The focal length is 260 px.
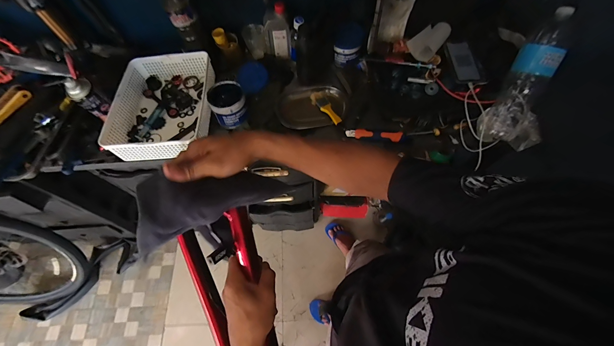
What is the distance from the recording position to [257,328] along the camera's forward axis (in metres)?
0.34

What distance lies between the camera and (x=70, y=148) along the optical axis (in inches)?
30.29

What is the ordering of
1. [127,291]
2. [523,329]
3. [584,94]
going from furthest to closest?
[127,291]
[584,94]
[523,329]

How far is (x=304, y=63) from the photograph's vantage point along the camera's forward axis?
31.83 inches

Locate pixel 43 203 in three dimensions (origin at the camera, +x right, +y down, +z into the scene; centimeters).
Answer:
(-98.5, 11.5, 97.7)

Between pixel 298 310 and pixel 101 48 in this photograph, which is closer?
pixel 101 48

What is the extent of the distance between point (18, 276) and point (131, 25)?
1457 millimetres

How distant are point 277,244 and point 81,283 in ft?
3.52

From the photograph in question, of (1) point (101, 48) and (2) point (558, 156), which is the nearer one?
(2) point (558, 156)

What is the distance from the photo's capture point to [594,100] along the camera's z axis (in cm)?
61.5

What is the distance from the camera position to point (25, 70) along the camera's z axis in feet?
2.45

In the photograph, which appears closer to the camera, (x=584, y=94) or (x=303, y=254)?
(x=584, y=94)

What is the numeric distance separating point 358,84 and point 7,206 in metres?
1.30

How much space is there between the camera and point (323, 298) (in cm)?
136.0

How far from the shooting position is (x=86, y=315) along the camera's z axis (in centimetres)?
136.8

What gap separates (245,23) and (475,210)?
0.83 meters

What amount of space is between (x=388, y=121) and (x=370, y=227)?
79.8 centimetres

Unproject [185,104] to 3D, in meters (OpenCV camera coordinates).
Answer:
(-0.370, -0.207, 0.795)

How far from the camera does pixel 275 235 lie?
1511 millimetres

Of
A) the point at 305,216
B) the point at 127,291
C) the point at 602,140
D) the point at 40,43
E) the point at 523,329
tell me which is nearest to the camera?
the point at 523,329

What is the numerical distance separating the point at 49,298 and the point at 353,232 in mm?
1671

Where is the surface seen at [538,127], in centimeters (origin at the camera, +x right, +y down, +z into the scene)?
(60.8, -12.0, 68.6)

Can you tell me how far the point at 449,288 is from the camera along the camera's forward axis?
0.25m
